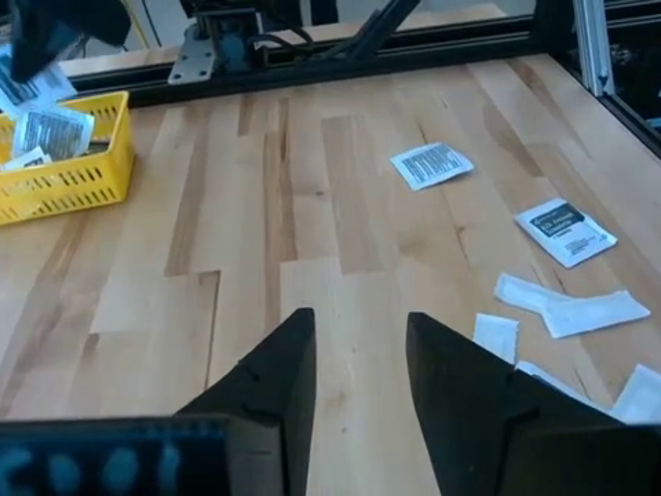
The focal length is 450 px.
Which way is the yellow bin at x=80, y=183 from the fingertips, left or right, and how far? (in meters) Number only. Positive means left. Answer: 0.215
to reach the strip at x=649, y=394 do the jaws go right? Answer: Yes
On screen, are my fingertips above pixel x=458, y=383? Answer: Yes
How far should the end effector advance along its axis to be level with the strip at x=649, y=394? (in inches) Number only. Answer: 3.8
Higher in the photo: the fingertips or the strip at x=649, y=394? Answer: The fingertips
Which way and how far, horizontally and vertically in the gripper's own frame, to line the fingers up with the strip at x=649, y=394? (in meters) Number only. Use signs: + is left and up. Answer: -0.160, -0.094
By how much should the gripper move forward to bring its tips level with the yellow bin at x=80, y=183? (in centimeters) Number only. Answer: 27.0
